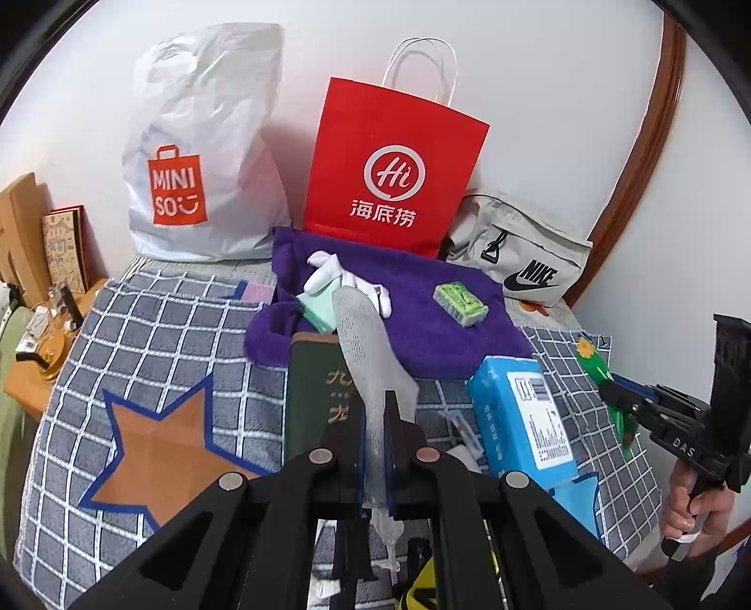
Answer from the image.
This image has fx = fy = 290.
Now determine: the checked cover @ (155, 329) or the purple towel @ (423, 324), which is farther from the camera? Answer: the purple towel
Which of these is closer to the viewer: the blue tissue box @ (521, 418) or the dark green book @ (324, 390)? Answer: the dark green book
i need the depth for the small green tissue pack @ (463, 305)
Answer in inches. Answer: 15.8 inches
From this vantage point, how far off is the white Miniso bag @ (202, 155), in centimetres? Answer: 22.9 centimetres
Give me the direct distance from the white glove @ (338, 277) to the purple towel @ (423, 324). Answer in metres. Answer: 0.130 metres
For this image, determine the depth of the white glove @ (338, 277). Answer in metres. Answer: 0.359 metres
